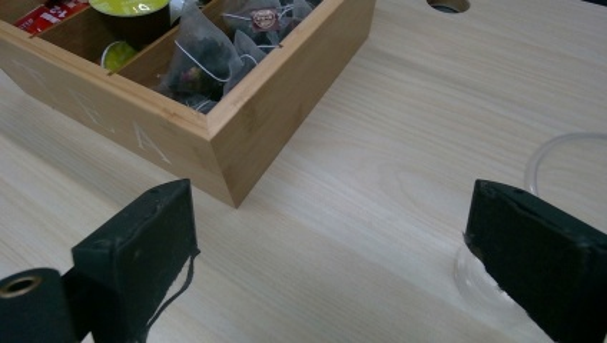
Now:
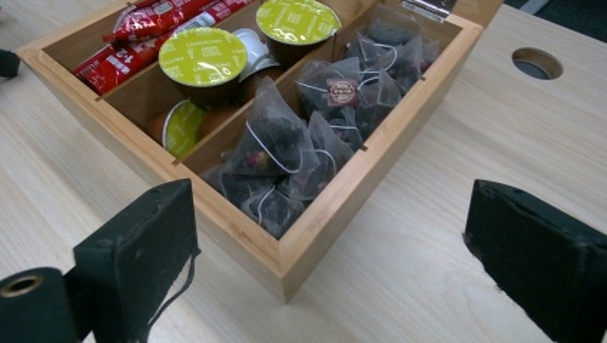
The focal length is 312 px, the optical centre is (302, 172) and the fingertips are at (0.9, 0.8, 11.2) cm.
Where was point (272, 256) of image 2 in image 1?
[201, 126]
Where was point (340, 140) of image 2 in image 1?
[263, 52]
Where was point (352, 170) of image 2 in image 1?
[270, 61]
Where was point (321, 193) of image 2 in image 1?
[243, 80]
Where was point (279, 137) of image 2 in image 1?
[206, 50]
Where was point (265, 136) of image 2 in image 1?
[193, 50]
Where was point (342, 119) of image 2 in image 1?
[269, 43]
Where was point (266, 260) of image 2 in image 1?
[195, 129]
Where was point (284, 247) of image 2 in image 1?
[210, 118]
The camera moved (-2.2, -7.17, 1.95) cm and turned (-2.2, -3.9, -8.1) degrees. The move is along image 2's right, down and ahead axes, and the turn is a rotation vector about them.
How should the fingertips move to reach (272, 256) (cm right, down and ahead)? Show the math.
Match in image 1: (201, 126)
Lens distortion: small
With the camera's turn undone = (201, 126) rotated by (2.2, 3.9, 8.1) degrees = (231, 103)
Shift in y = 103 - 256 = -153 px
Pixels from centre = 103 - 172 = -69 px
Depth = (focal length * move down - pixels from centre * move ahead) / shift = (312 * (-7.17) - (-69) * 1.95) / (-153) = (-2237.04 - (-134.55)) / (-153) = -2102.49 / (-153) = 13.7 cm
Right of the camera = (x - centre x) * depth / focal length = (272 - 302) * 13.7 / 312 = -1.3 cm
Down from the camera = (y - centre y) * depth / focal length = (256 - 172) * 13.7 / 312 = 3.7 cm
From the fingertips = (right, down, depth) - fingertips = (-1.3, 3.7, 13.7) - (0.9, 0.8, 11.2) = (-2.2, 2.9, 2.5) cm
Between the fingers? no
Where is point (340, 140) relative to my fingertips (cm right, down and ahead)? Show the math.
Match in image 1: (263, 52)
Lens distortion: small
With the camera's turn undone = (263, 52) rotated by (2.2, 3.9, 8.1) degrees = (302, 36)
Shift in y = 36 - 140 = -104 px
Pixels from centre = 36 - 172 = -136 px
Depth = (focal length * move down - pixels from centre * move ahead) / shift = (312 * (-7.17) - (-136) * 1.95) / (-104) = (-2237.04 - (-265.2)) / (-104) = -1971.84 / (-104) = 19.0 cm
Right of the camera = (x - centre x) * depth / focal length = (340 - 302) * 19.0 / 312 = 2.3 cm
Down from the camera = (y - centre y) * depth / focal length = (140 - 172) * 19.0 / 312 = -1.9 cm
From the fingertips = (right, down, depth) - fingertips = (2.3, -1.9, 19.0) - (0.9, 0.8, 11.2) = (1.4, -2.7, 7.8) cm
Between the fingers? no
